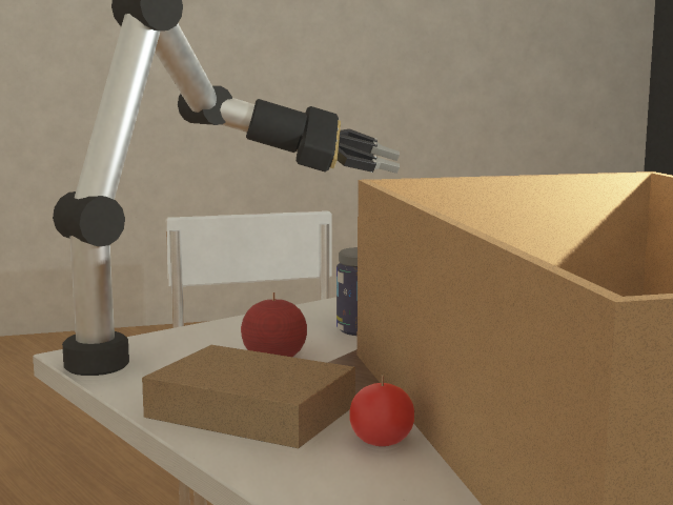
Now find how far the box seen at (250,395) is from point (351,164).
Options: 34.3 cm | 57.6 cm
57.6 cm
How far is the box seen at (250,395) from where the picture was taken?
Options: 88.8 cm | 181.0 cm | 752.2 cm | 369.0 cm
88.8 cm
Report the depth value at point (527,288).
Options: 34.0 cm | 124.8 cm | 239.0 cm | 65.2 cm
65.2 cm
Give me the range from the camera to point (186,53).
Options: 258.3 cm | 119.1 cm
119.1 cm
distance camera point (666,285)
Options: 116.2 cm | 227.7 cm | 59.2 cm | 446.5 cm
116.2 cm
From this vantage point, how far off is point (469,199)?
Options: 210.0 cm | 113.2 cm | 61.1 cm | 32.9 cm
113.2 cm
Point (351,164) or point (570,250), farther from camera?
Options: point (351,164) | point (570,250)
point (351,164)
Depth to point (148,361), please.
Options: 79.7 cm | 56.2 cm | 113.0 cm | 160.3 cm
113.0 cm
